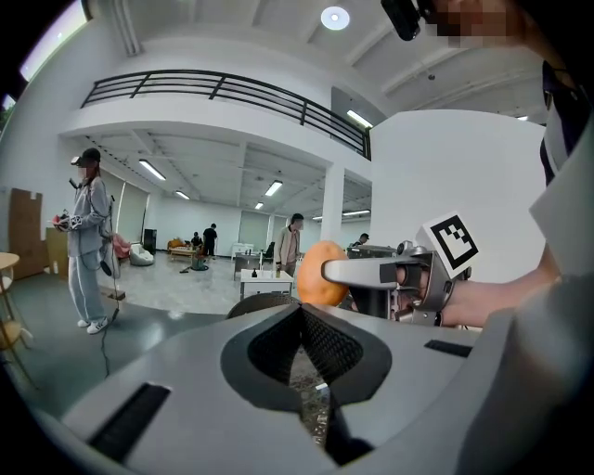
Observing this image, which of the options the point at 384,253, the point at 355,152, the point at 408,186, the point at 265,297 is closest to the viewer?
the point at 265,297

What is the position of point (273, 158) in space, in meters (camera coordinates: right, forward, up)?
(-0.462, 2.440, 1.485)

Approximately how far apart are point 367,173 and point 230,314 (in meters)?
2.827

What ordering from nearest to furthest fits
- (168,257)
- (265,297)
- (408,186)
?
(265,297) → (408,186) → (168,257)

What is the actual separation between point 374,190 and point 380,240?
0.938 meters

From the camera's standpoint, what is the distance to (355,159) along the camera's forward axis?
219.7cm

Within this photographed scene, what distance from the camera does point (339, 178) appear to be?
2.063m

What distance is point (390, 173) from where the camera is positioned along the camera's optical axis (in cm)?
206.0

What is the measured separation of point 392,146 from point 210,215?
6.132 meters

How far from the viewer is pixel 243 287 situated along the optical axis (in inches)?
62.77

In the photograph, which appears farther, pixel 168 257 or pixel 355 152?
pixel 168 257

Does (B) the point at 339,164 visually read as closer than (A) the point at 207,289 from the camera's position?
Yes

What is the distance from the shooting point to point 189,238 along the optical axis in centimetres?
485.7

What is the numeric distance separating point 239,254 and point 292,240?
1898mm

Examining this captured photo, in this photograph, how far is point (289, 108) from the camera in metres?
1.851

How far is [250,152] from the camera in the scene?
2.285 meters

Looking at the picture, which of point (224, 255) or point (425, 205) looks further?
point (224, 255)

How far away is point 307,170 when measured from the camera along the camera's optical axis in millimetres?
2799

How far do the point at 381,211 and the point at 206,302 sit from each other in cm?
344.2

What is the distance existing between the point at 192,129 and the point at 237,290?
298.4 cm

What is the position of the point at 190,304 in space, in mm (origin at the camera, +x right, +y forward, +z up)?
(-1779, 1865, -1142)

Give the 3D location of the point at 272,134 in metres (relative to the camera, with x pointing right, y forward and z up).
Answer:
(-0.332, 1.594, 1.334)

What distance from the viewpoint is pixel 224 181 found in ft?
11.692
